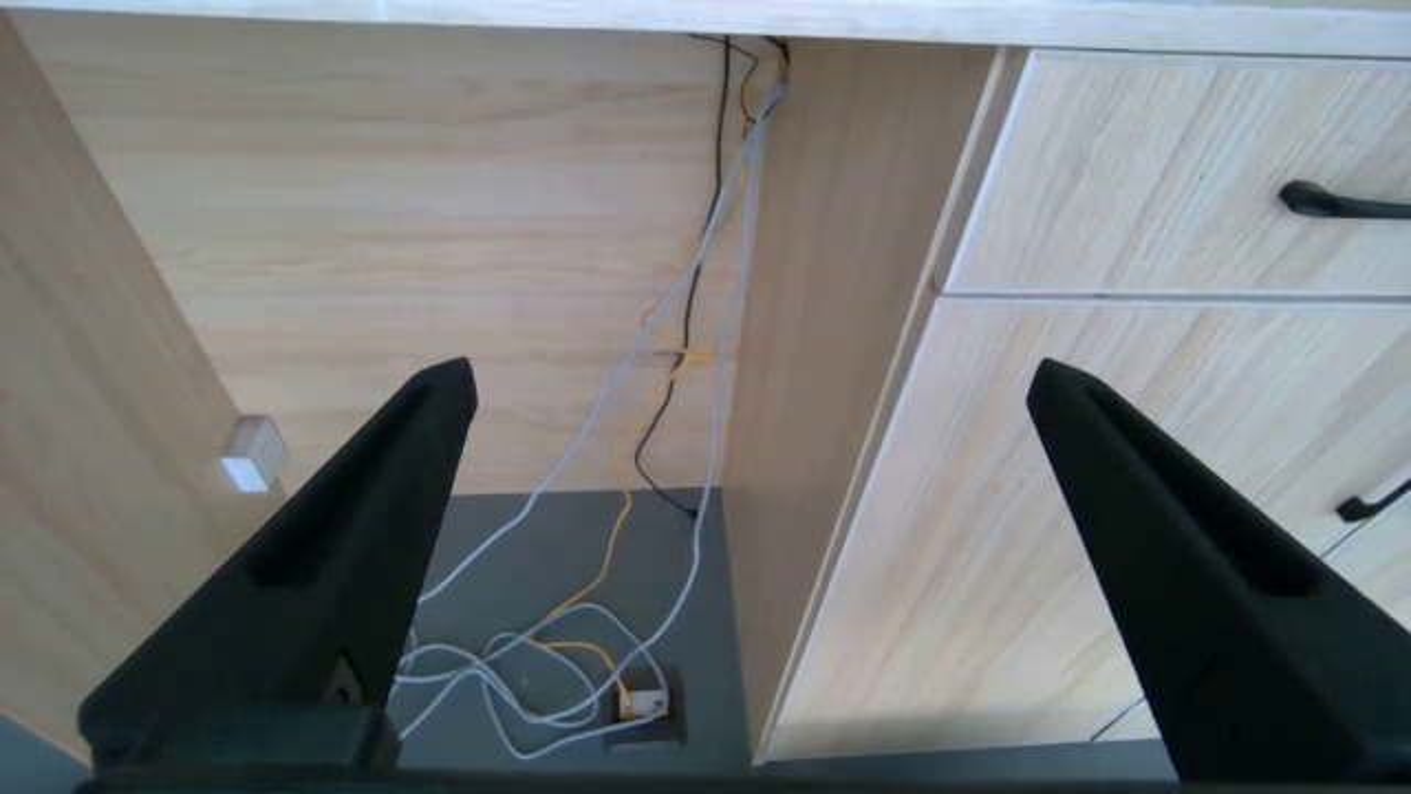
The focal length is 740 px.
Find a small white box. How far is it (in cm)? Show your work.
Position in the image: (254, 453)
Edge pixels: (240, 490), (270, 419)
Span in pixels = √((270 − 240)² + (490 − 419)²) = 77 px
Real span ≈ 10.8 cm
Depth = focal length × real span ÷ span in pixels = 740 × 10.8 ÷ 77 = 103.8 cm
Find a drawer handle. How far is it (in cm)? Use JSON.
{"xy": [1345, 204], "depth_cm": 35.6}
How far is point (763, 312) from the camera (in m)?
0.848
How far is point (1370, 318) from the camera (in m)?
0.431
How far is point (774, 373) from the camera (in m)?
0.797
